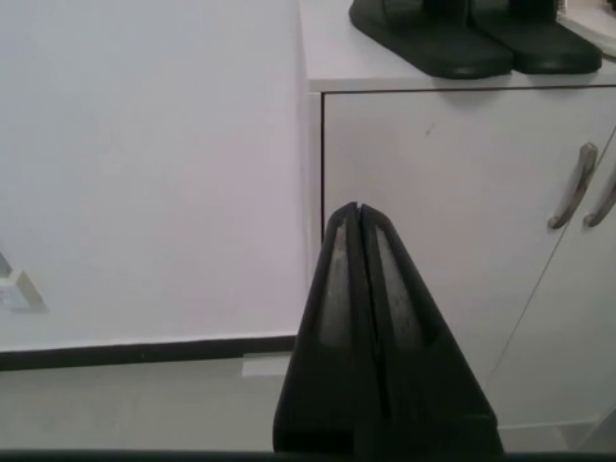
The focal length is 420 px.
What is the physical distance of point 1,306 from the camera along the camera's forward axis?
0.78m

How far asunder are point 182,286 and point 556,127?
67.8 cm

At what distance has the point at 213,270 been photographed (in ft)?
2.59

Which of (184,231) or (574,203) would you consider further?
(184,231)

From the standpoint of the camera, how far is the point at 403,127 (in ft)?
1.08

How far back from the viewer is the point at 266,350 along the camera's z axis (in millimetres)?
945

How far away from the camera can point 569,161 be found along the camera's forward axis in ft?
1.19

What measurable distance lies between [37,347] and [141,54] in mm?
685

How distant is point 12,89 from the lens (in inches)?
22.30

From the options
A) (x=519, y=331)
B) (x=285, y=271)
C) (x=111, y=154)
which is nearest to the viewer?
(x=519, y=331)

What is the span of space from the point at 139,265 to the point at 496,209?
621 mm

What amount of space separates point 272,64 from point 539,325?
48.5 cm

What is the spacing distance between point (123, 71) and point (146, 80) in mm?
30

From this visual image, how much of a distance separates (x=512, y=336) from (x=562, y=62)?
1.171 feet

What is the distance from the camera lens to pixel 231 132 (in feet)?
2.03

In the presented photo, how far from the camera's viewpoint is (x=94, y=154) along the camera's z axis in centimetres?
63.1

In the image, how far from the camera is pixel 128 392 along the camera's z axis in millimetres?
897

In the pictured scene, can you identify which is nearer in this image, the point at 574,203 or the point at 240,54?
the point at 574,203

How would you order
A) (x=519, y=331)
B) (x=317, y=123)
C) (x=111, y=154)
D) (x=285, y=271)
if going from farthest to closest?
(x=285, y=271), (x=111, y=154), (x=519, y=331), (x=317, y=123)

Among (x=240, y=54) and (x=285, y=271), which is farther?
(x=285, y=271)

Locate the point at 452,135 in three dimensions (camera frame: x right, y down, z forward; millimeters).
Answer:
(117, -78, 337)

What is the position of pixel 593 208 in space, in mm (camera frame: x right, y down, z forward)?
(277, -22, 395)

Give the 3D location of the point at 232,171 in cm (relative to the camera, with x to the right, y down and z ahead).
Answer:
(-11.8, -9.3, 65.8)
